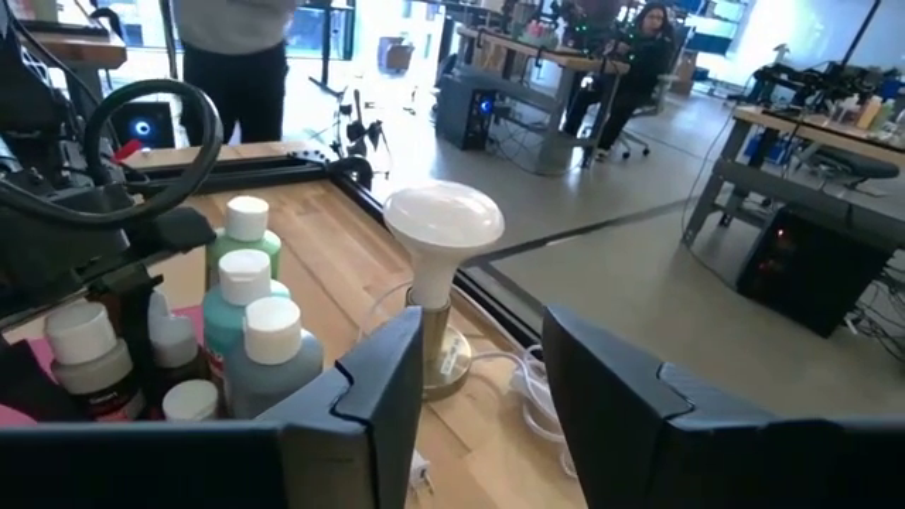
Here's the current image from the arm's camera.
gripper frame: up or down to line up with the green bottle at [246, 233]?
down
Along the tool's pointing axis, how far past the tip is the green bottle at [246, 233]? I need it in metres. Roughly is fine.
0.18
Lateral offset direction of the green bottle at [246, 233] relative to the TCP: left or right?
left
